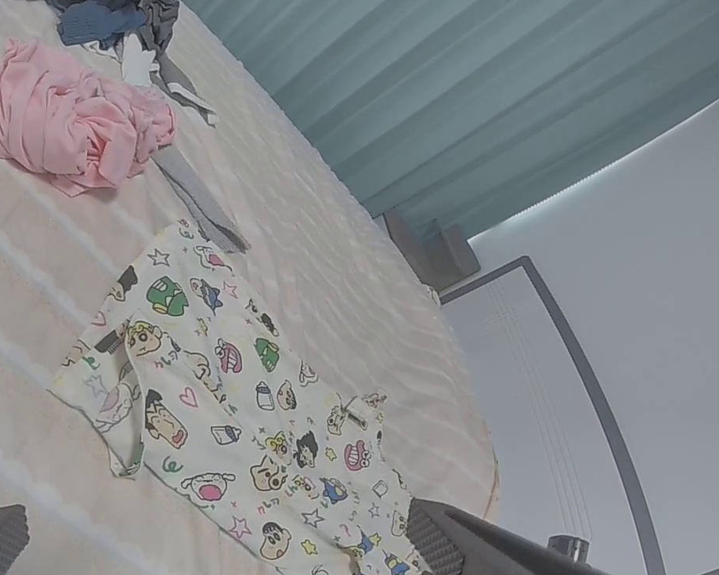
- Out of the spot at x=521, y=160 and the spot at x=290, y=158, which one is the farther away?
A) the spot at x=521, y=160
B) the spot at x=290, y=158
- A
- Out of the spot at x=97, y=5 and the spot at x=113, y=310, which one is the farther away?
A) the spot at x=113, y=310
B) the spot at x=97, y=5
- B
- Out of the spot at x=147, y=0 and the spot at x=157, y=399, which one is the farther away?
A) the spot at x=147, y=0
B) the spot at x=157, y=399
- A
- Give me the range from the camera to the spot at x=56, y=301.
A) 72.4 centimetres
B) 29.0 centimetres
C) 45.8 centimetres
- B
